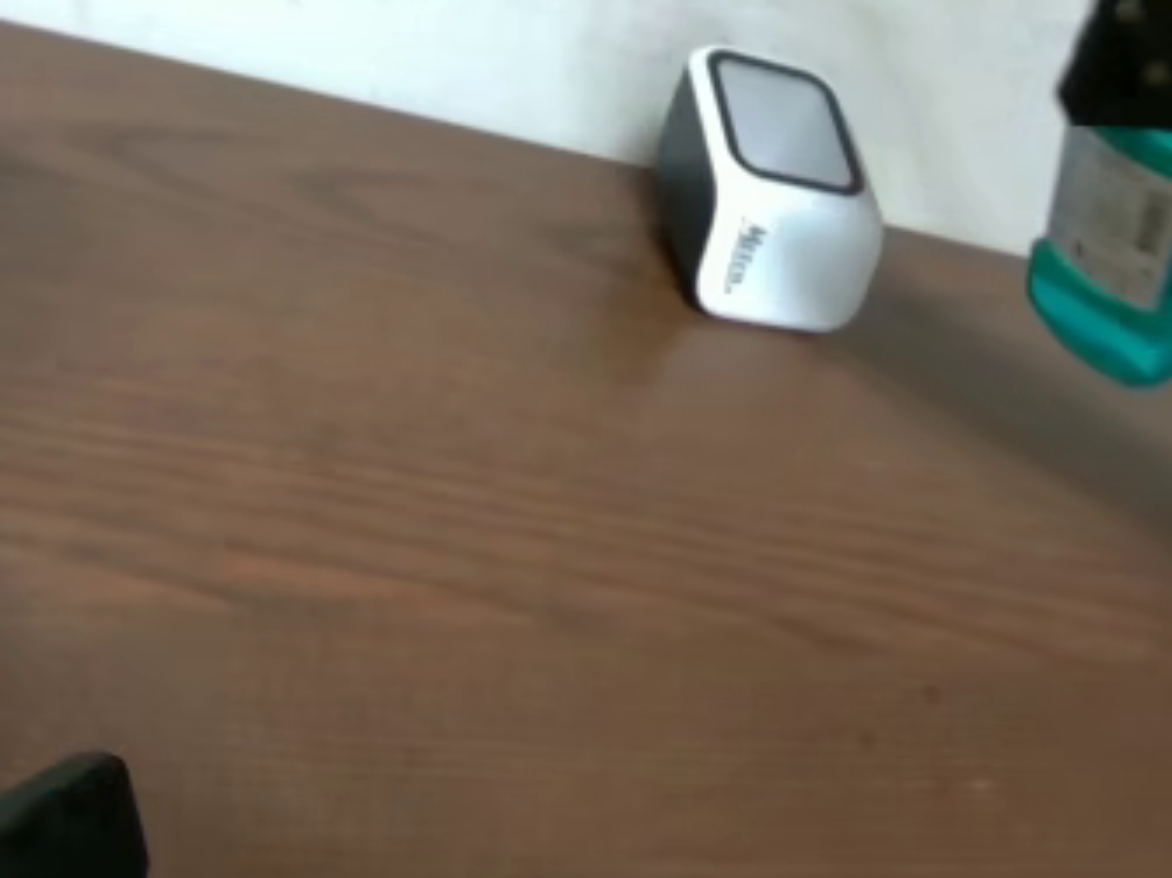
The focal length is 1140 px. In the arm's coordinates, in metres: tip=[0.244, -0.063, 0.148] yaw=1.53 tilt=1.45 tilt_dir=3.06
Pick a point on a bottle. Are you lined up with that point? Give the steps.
Bottle: pixel (1117, 257)
Spot straight below the gripper: below the image
Gap right in the image: about 0.156 m
Gap up in the image: about 0.272 m
Image right, in the arm's axes = (cos(yaw), sin(yaw)) = (cos(1.53), sin(1.53)) = (0.041, 0.999)
Image up, in the arm's axes = (-sin(yaw), cos(yaw)) = (-0.999, 0.041)
Move = gap right * image right + gap up * image up = 0.156 * (0.041, 0.999) + 0.272 * (-0.999, 0.041) = (-0.265, 0.167) m
New position = tip + move = (0.244, -0.063) + (-0.265, 0.167) = (-0.021, 0.104) m
Length of the move = sqrt((-0.265)^2 + 0.167^2) = 0.313 m
Lined up (within 0.02 m)? 0.313 >= 0.02, so no
